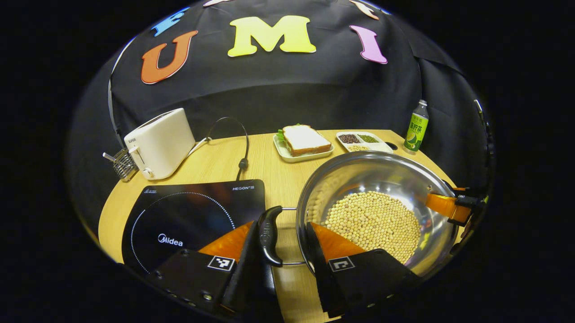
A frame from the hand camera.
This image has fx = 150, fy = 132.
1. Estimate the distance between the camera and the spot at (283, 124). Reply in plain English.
58.1 centimeters from the camera.
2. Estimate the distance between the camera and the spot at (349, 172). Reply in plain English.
21.5 centimeters from the camera.
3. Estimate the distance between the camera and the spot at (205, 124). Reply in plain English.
52.6 centimeters from the camera.
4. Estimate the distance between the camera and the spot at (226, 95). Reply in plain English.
47.0 centimeters from the camera.
